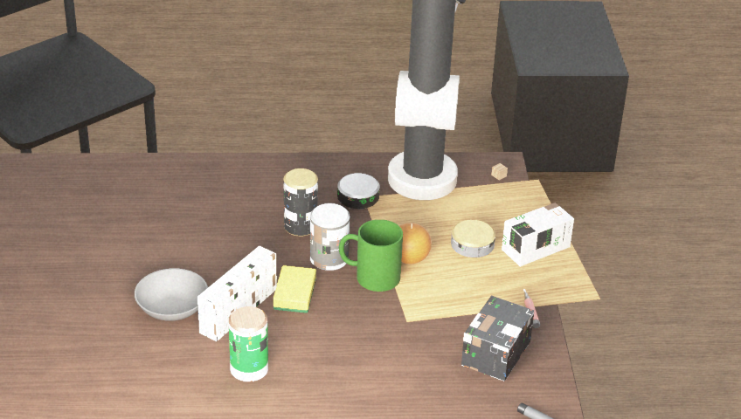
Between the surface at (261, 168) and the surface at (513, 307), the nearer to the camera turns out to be the surface at (513, 307).
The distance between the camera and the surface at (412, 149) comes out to 2.9 m.
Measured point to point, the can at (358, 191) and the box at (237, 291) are 0.4 m apart.
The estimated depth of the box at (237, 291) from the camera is 2.5 m.
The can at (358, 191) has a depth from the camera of 2.9 m.
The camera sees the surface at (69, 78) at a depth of 3.9 m.
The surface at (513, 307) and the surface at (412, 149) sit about 0.5 m from each other.
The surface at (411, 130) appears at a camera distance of 2.8 m.
